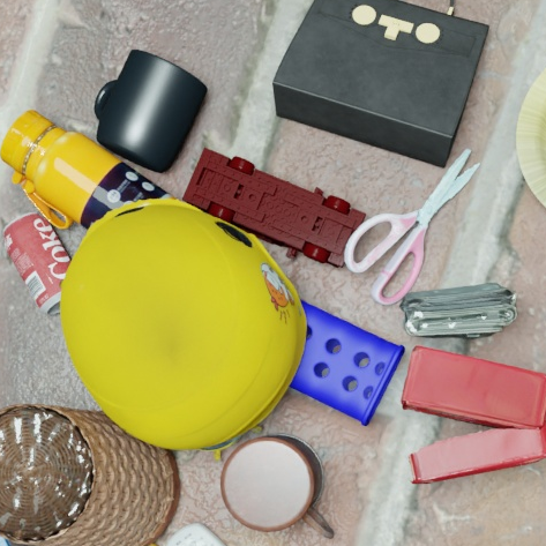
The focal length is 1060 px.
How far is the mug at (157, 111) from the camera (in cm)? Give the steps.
Opposite edges: (170, 61), (122, 157)
True size across the line of sight: about 10.8 cm
Size in the image = sqrt((170 - 122)^2 + (157 - 61)^2) = 107 px
Distance = focal length * true size / size in the image = 1060 * 10.8 / 107 = 107.0 cm
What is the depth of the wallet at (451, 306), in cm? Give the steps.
Opposite edges: (404, 319), (516, 306)
True size across the line of sight: about 10.3 cm
Size in the image = sqrt((516 - 404)^2 + (319 - 306)^2) = 113 px
Distance = focal length * true size / size in the image = 1060 * 10.3 / 113 = 96.6 cm
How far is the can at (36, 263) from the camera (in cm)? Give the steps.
Opposite edges: (9, 222), (57, 311)
True size across the line of sight: about 10.4 cm
Size in the image = sqrt((57 - 9)^2 + (311 - 222)^2) = 101 px
Distance = focal length * true size / size in the image = 1060 * 10.4 / 101 = 109.1 cm
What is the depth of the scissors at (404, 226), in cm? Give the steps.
Opposite edges: (350, 271), (471, 150)
True size across the line of sight: about 16.2 cm
Size in the image = sqrt((471 - 350)^2 + (271 - 150)^2) = 171 px
Distance = focal length * true size / size in the image = 1060 * 16.2 / 171 = 100.4 cm
